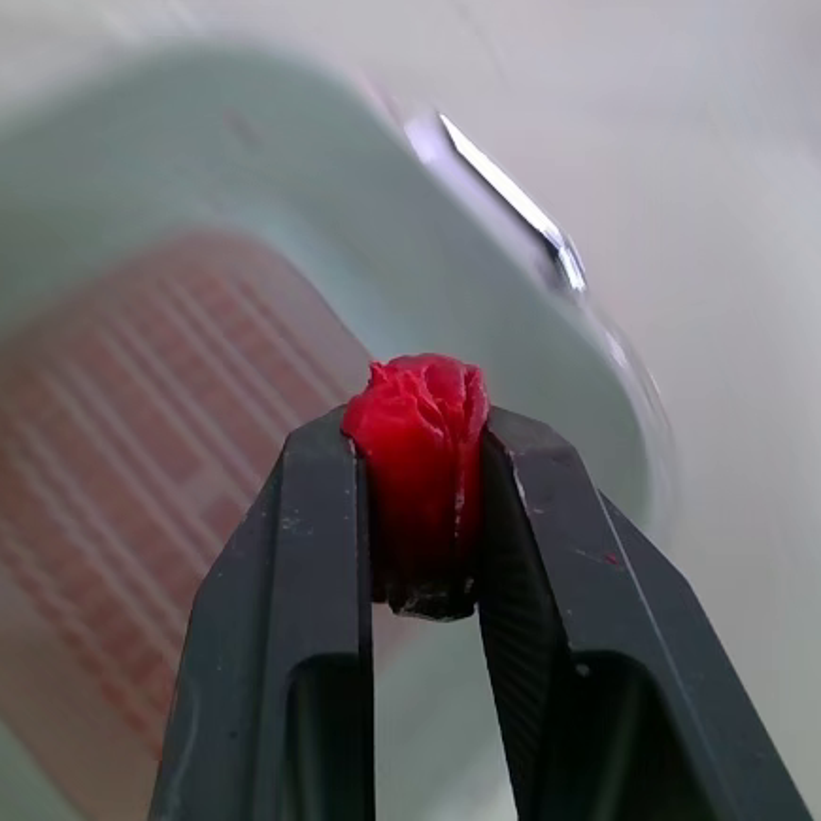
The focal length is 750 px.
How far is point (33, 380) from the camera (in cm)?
19.2
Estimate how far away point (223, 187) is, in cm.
22.3
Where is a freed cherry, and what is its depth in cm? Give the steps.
Pixel: (416, 416)
Edge pixels: (403, 614), (419, 356)
Size in pixels = √((419 - 403)² + (614 - 356)²) = 258 px
Physical size ≈ 2.9 cm
Distance = focal length · physical size / size in pixels = 750 · 2.9 / 258 = 8.4 cm
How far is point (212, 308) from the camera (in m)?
0.209
